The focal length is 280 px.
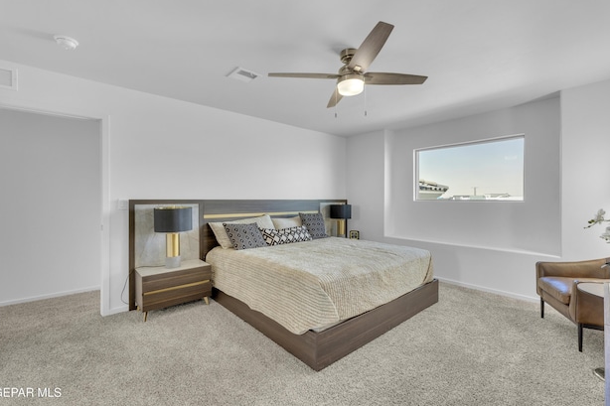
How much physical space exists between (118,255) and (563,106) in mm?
5591

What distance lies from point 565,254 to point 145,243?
16.7ft

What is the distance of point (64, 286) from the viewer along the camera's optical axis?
3.93 metres

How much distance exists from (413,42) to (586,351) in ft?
9.79

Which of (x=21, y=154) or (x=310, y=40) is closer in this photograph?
(x=310, y=40)

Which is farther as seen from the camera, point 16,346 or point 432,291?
point 432,291

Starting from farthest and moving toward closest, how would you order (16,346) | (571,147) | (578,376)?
(571,147)
(16,346)
(578,376)

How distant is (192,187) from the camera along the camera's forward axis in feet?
13.0

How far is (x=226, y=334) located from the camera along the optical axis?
282 cm

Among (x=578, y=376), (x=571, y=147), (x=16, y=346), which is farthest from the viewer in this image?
(x=571, y=147)

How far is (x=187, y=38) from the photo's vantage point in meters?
2.31

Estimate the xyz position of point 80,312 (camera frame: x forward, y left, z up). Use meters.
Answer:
(3.37, 2.61, -1.27)

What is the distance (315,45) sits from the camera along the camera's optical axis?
7.66 ft

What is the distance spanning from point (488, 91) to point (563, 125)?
98 cm

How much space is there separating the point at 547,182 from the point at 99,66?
5449 millimetres

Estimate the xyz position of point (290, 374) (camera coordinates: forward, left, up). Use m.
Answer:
(2.17, 0.11, -1.31)

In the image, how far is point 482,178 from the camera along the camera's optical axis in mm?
4441

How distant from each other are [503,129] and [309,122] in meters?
2.94

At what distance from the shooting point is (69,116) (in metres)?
3.16

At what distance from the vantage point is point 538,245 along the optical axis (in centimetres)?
381

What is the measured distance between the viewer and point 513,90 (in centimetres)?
334

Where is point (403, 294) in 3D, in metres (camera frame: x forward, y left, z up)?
(3.08, -1.08, -0.99)

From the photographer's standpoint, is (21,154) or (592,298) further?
(21,154)
